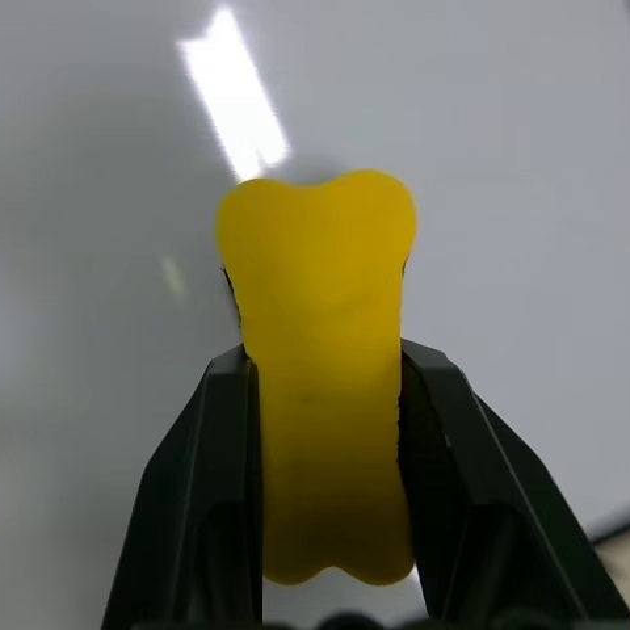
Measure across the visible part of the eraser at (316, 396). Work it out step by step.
Physical size ≈ 6.4 cm
Endpoints: (316, 185), (316, 572)
Size in the image = 572 - 185 = 387 px
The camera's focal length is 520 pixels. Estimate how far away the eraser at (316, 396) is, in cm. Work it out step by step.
Distance = focal length × physical size / size in the image = 520 × 6.4 / 387 = 8.6 cm
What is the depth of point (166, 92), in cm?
12.0
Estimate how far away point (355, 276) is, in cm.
8.4
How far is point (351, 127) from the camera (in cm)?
12.3
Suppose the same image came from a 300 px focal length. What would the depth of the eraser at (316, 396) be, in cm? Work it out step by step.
Distance = focal length × physical size / size in the image = 300 × 6.4 / 387 = 5.0 cm
